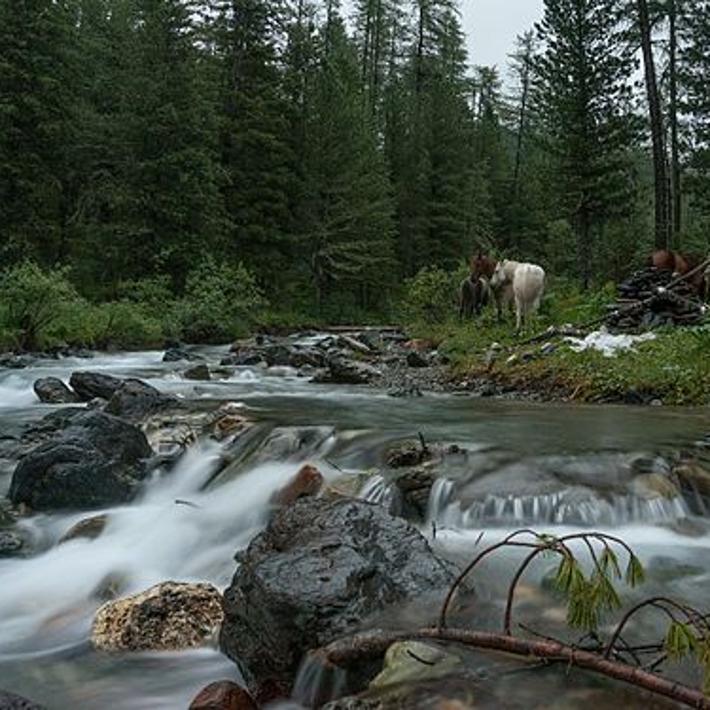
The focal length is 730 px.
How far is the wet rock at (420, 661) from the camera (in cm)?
286.1
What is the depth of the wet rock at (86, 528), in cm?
581.6
